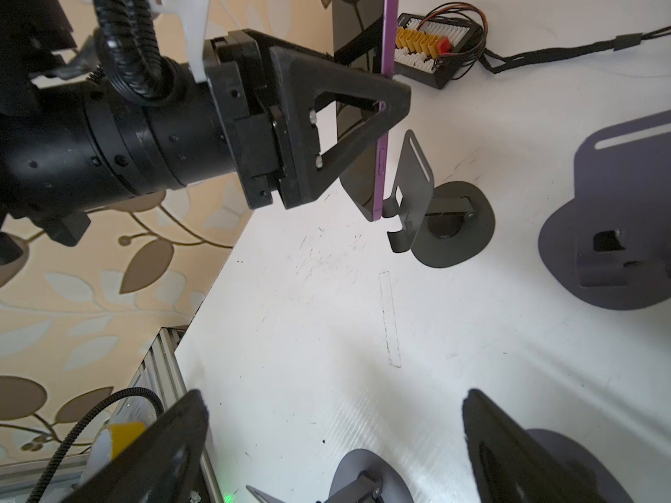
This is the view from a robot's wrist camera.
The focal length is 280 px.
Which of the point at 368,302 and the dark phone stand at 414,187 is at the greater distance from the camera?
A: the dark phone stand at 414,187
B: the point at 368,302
B: the point at 368,302
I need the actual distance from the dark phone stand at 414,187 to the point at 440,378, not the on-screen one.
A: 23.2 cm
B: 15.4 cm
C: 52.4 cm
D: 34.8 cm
B: 15.4 cm
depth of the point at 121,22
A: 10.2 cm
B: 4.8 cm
A: 10.2 cm
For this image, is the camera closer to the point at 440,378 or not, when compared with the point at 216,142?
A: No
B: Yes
A: No
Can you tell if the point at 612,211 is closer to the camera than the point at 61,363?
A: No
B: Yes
B: Yes
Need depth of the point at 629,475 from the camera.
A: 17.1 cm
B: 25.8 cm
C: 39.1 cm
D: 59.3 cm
A: 17.1 cm
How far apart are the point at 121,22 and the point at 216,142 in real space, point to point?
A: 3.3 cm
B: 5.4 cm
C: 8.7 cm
B: 5.4 cm
